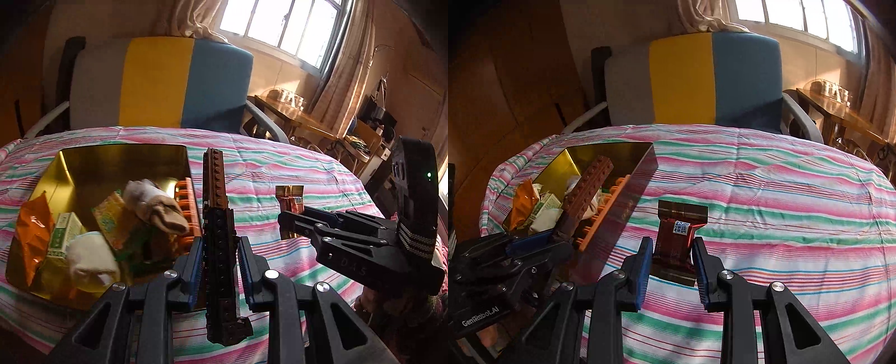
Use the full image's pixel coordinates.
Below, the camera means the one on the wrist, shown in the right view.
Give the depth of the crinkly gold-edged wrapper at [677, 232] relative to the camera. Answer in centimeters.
11 centimeters
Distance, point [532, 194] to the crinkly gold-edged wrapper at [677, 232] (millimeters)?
303 millimeters
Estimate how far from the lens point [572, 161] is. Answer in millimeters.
418 millimeters
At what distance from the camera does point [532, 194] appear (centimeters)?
25 centimeters
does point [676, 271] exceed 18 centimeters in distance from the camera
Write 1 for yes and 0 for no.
0
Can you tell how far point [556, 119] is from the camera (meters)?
1.11 meters
